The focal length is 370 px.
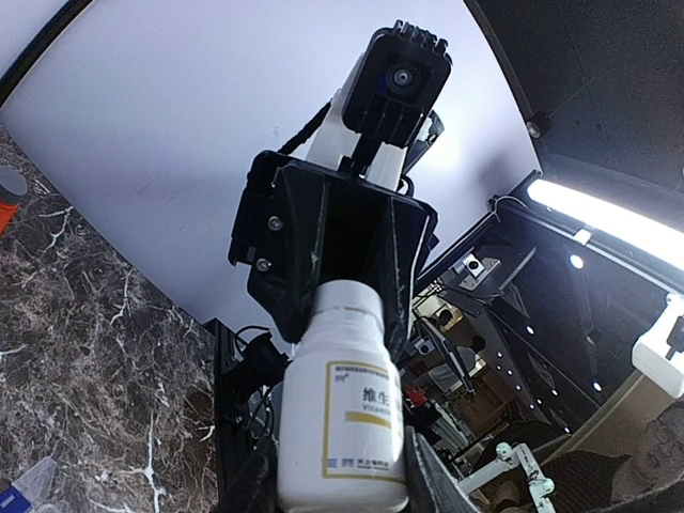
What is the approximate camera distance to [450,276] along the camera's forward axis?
37.65 inches

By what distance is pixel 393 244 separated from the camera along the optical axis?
0.469 feet

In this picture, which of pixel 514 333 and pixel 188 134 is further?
pixel 514 333

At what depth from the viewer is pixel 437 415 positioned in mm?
3783

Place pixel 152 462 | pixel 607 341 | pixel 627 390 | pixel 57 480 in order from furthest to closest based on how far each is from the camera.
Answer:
1. pixel 607 341
2. pixel 627 390
3. pixel 152 462
4. pixel 57 480

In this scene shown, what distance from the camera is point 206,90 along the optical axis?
0.65 meters

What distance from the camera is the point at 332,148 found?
0.18 m

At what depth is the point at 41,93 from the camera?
537 millimetres

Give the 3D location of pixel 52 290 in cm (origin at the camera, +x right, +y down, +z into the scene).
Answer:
(-39.2, 4.5, 40.9)

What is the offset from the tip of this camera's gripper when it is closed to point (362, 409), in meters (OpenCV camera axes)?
(0.004, -0.019, -0.012)

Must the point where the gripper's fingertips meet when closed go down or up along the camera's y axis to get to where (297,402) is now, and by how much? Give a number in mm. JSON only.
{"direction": "up", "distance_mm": 19}

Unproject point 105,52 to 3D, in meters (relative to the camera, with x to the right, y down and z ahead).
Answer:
(-0.454, -0.409, 0.555)

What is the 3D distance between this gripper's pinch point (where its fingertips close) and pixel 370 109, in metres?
0.13

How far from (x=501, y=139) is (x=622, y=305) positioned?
3.54 meters

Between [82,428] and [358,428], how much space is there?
1.301ft

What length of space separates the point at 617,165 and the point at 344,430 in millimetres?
3423

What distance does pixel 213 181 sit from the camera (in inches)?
28.37

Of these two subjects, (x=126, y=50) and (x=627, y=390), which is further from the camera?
(x=627, y=390)

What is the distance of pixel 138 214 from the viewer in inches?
27.55

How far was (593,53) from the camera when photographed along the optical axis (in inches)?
78.71

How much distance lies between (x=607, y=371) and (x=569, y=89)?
3464mm

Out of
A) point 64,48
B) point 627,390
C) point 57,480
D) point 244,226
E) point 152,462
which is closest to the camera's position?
point 244,226

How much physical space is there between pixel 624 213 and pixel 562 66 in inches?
105.38

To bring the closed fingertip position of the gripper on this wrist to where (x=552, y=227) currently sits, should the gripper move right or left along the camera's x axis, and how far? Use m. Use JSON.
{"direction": "right", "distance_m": 0.474}

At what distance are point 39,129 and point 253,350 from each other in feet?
2.11

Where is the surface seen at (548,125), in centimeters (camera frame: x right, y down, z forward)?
(165.0, -101.0, 234.5)

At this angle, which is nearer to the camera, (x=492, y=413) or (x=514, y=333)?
(x=492, y=413)
